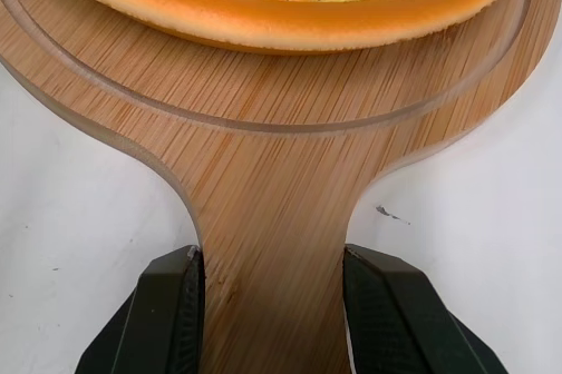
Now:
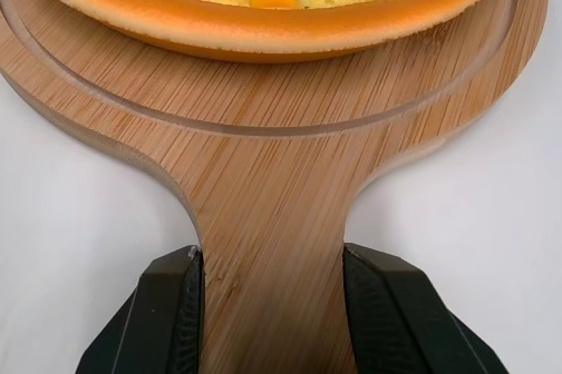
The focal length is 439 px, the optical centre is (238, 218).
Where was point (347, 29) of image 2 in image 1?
moved
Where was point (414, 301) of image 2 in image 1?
on the gripper
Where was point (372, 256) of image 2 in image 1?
on the gripper
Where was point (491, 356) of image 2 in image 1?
on the gripper
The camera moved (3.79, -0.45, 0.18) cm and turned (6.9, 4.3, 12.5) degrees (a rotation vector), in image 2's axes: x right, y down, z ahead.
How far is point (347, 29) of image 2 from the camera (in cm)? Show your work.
In image 1: it moved, so can't triangulate
Depth ~ 9.9 cm
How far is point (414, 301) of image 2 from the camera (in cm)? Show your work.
In image 1: it moves with the camera, so can't triangulate
Depth ~ 6.9 cm
